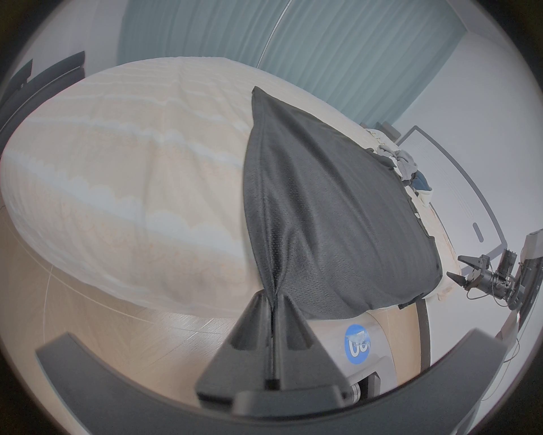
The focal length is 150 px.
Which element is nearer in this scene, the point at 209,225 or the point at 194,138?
the point at 209,225

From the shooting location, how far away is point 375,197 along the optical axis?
0.234m

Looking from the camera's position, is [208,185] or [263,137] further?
[263,137]

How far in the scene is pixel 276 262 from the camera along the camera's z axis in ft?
0.333

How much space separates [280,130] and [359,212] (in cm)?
15.7

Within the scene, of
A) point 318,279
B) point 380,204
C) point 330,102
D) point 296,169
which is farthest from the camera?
point 330,102

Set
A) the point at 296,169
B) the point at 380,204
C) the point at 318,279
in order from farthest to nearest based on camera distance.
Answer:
the point at 380,204
the point at 296,169
the point at 318,279

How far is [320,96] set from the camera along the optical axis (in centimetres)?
119.0

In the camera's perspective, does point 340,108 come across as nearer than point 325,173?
No

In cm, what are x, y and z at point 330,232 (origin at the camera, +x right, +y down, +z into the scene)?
(5.9, 1.5, 13.8)

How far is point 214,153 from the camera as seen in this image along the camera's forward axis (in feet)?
0.405

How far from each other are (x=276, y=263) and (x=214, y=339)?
1.495 ft

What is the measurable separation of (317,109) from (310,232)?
599 millimetres

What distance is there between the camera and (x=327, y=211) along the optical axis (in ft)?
0.489

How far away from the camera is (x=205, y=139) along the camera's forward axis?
12.9 centimetres

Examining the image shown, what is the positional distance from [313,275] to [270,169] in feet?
0.335

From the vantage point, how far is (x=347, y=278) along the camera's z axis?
0.133 metres

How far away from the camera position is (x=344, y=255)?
5.38 inches

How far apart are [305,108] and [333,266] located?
0.477 meters

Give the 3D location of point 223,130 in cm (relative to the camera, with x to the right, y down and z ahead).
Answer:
(-5.4, -10.0, 15.0)

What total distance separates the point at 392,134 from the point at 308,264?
6.817ft

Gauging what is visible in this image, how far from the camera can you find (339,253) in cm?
13.4

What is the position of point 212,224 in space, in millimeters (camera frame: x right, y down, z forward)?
(-38, 4, 93)
